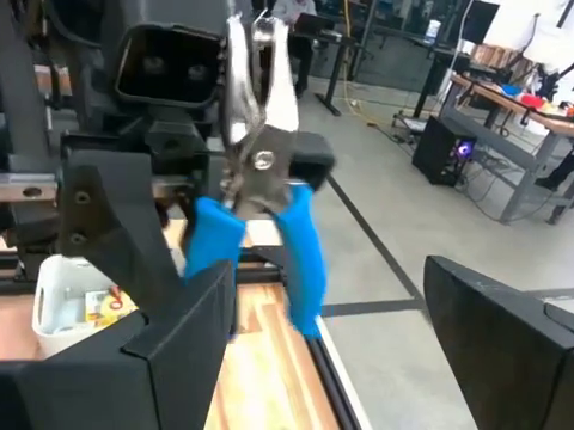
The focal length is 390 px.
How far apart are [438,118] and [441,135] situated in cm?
18.6

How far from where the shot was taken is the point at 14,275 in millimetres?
553

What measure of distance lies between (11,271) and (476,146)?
346.9 centimetres

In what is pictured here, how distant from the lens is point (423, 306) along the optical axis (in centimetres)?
199.2

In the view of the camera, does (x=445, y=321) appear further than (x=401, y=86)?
No

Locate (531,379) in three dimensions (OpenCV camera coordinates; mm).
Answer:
(42, 28, 65)

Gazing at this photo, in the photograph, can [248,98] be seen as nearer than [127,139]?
Yes

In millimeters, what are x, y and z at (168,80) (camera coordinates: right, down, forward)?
(-49, -56, 163)

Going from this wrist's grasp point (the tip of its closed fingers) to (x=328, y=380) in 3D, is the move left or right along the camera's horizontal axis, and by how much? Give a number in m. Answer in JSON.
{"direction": "right", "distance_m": 0.042}

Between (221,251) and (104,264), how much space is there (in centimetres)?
5.6

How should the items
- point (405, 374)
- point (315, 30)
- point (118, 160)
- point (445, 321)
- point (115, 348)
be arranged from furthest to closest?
point (315, 30), point (405, 374), point (118, 160), point (445, 321), point (115, 348)

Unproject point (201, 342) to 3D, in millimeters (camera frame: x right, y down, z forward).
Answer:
(-17, 26, 80)

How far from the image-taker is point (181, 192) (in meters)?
0.186

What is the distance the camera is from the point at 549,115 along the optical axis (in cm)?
272.6

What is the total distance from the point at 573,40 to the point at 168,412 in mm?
3960

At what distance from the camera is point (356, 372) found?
1.568 meters

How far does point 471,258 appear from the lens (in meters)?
2.479

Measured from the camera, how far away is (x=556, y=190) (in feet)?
10.828

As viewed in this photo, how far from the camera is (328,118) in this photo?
13.965 feet

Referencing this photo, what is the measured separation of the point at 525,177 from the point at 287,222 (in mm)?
3216

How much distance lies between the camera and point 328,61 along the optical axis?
4.885m

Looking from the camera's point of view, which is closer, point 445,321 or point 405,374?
point 445,321

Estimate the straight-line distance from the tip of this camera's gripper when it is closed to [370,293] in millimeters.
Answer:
1968

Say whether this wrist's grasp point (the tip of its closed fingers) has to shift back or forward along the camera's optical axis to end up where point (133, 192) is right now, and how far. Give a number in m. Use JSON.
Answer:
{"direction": "forward", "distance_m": 0.042}

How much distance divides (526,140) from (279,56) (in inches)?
142.61

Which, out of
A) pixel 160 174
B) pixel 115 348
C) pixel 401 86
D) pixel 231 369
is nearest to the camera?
pixel 115 348

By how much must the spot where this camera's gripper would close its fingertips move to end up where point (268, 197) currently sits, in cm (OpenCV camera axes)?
(-2.1, -2.4, 3.0)
